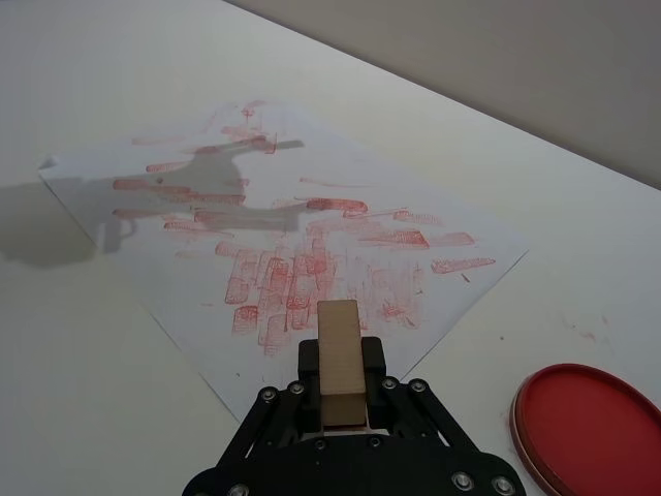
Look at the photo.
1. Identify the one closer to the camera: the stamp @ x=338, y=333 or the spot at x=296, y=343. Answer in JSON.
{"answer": "stamp @ x=338, y=333"}
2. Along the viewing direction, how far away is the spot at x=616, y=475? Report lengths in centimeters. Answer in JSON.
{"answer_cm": 15.5}
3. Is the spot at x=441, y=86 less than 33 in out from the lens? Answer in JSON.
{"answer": true}
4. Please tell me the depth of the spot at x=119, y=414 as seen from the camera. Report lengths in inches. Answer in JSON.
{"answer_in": 6.8}
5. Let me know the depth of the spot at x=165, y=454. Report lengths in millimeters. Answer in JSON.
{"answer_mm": 161}
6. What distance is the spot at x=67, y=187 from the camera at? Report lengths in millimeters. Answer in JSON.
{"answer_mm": 279}
